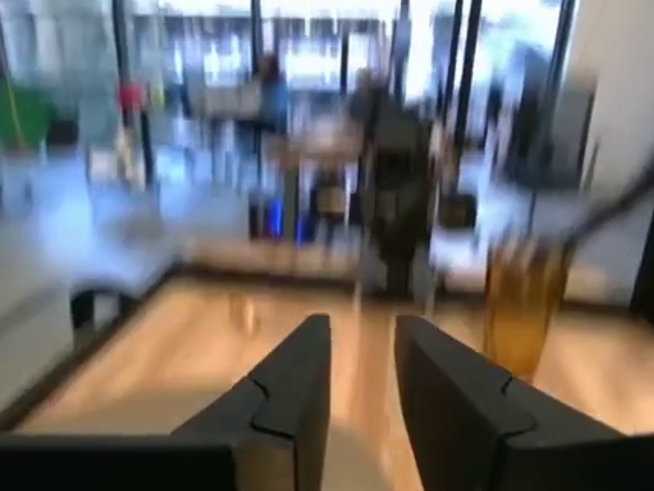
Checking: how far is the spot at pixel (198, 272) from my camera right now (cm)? 80.7 centimeters
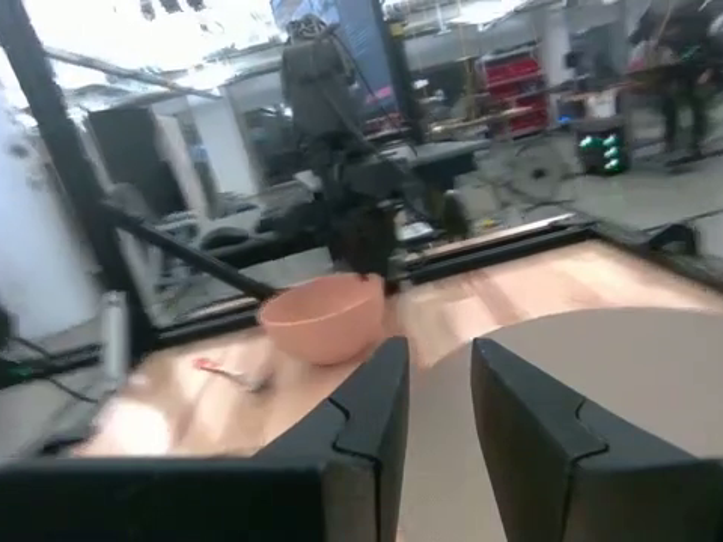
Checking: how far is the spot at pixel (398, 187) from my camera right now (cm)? 55.4 centimeters
